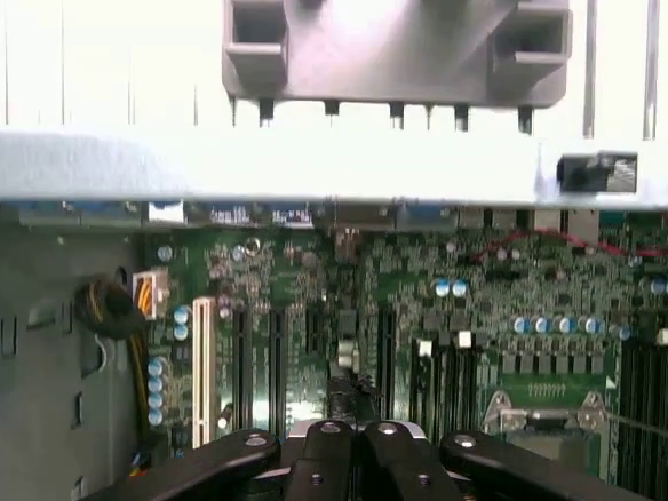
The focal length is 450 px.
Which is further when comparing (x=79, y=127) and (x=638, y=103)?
(x=638, y=103)

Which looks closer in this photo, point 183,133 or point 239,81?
point 183,133

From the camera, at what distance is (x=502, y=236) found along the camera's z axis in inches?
10.10

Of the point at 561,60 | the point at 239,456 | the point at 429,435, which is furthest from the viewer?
the point at 429,435

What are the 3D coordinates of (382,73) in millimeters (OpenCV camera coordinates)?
(29, -106, 270)

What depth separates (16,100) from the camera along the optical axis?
0.262 metres

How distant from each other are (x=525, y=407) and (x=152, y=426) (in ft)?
0.701

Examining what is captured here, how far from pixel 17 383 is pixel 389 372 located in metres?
0.177

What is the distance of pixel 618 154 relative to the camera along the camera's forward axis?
10.8 cm

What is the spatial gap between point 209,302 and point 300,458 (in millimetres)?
162

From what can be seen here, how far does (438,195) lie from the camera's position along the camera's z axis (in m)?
0.106

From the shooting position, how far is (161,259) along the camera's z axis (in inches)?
9.95

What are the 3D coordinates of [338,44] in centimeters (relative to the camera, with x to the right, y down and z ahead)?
(0.2, -12.3, 26.8)

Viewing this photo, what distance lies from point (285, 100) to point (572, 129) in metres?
0.178

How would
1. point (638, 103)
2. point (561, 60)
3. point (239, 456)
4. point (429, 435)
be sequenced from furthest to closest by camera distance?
point (638, 103), point (429, 435), point (561, 60), point (239, 456)

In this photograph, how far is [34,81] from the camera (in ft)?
0.860

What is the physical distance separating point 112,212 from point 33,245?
4.5cm

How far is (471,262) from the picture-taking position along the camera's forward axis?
25.4cm

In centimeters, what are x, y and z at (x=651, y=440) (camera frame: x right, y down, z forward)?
(18.7, 11.2, 26.3)

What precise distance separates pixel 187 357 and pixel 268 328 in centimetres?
4.8

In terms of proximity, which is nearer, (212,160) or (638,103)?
(212,160)

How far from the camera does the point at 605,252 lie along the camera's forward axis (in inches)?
10.28

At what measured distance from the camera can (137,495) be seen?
0.079 m
